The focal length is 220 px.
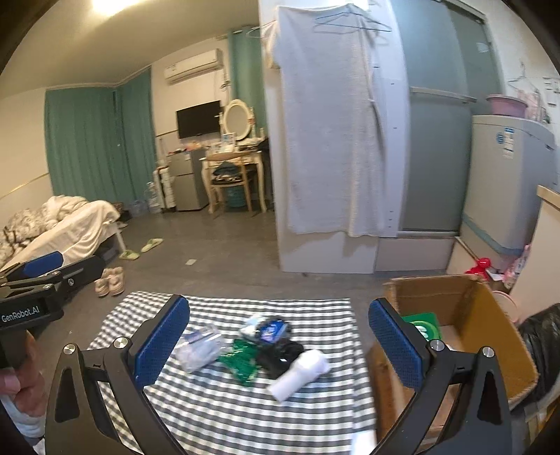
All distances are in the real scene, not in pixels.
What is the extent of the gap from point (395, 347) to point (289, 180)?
1054mm

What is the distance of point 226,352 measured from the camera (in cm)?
32.7

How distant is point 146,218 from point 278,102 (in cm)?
268.6

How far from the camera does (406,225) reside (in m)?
1.182

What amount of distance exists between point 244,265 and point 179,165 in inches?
72.05

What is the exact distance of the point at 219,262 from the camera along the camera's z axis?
62.88 inches

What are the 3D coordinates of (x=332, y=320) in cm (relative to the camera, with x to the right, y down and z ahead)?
(10.2, 16.5, 38.5)

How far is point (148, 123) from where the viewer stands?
272.3cm

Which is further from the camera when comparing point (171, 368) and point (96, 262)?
point (171, 368)

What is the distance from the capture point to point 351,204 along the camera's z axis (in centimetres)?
109.6

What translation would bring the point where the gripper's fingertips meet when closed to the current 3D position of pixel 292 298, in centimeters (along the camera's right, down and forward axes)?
(6.9, 32.3, 106.7)

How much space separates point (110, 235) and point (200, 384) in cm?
202.6

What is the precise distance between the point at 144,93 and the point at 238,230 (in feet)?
9.834

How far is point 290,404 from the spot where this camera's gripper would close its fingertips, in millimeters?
243

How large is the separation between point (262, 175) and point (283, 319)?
2.112m

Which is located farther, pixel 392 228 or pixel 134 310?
pixel 392 228

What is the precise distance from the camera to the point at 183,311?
10.0 cm

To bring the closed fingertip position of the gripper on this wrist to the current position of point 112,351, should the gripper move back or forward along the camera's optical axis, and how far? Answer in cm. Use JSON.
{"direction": "back", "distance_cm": 7.6}

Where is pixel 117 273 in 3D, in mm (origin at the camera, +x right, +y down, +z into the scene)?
(-1249, 296, 1298)

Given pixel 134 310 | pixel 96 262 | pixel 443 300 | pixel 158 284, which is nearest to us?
pixel 96 262

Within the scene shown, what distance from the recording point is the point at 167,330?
8.1 centimetres

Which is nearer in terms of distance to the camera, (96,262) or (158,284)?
(96,262)

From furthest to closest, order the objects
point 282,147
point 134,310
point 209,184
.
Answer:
point 209,184, point 282,147, point 134,310

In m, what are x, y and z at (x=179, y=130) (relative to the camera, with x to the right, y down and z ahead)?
(-1.445, -1.510, 2.624)

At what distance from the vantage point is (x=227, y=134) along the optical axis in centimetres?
247.5

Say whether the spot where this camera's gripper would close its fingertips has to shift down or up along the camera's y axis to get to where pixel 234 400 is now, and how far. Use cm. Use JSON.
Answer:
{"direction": "down", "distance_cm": 21.7}

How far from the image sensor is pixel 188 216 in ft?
8.618
